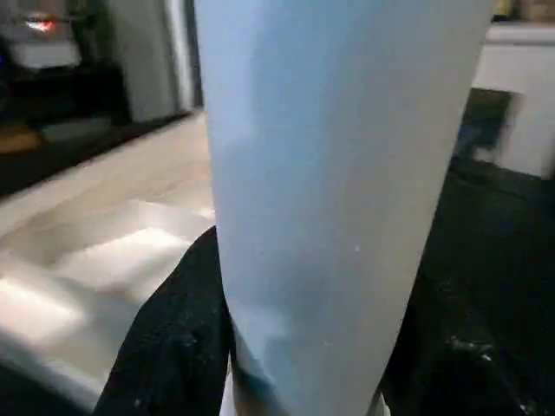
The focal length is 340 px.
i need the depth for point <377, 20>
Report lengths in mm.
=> 40
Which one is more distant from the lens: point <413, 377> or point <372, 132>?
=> point <413, 377>
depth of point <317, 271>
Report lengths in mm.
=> 56
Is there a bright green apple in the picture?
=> No, there is no green apple in view.
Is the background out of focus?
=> Yes, it's quite blurry.
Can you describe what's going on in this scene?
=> A smooth, pale cylindrical object fills the middle of the view, with dark gripper fingers on either side of it near the bottom. Behind it is a blurry indoor space with a white tray-like container on the left and dark areas on the right. A small reddish-orange light glows in the upper left.
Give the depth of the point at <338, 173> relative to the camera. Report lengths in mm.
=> 48
